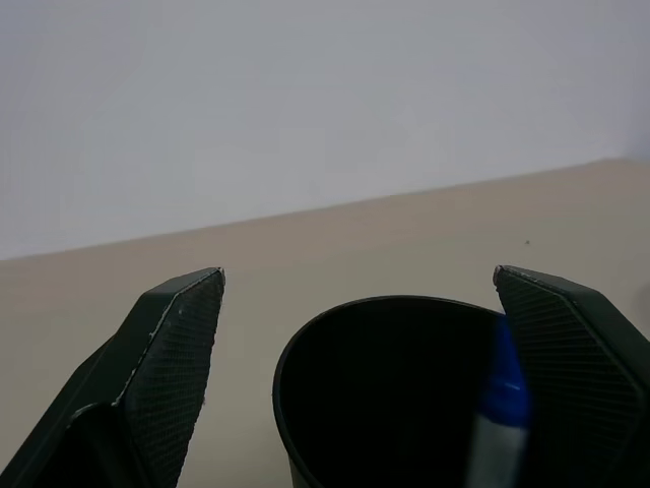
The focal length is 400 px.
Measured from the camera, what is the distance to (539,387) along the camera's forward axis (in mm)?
78

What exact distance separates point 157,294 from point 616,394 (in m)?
0.077

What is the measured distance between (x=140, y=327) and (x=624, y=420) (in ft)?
0.246

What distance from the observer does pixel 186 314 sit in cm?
7.6

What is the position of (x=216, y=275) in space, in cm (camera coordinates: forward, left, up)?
(9.6, 2.6, -0.7)

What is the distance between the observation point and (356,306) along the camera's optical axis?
5.64 inches

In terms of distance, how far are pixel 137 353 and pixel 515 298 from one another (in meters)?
0.077

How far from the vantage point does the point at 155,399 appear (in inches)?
2.48

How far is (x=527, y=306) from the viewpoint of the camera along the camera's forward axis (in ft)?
0.277

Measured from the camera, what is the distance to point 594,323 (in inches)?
2.58

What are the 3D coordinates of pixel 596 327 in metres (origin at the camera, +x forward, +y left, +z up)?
(0.065, -0.044, -0.013)

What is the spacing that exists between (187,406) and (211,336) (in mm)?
21

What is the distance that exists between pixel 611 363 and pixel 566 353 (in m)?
0.011

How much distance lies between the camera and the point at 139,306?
70mm

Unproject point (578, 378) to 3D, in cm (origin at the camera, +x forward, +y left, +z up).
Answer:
(6.8, -4.4, -2.3)

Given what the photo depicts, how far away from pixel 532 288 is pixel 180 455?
0.076 m

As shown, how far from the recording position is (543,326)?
7.8 cm

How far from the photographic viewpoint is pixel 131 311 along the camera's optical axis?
69mm
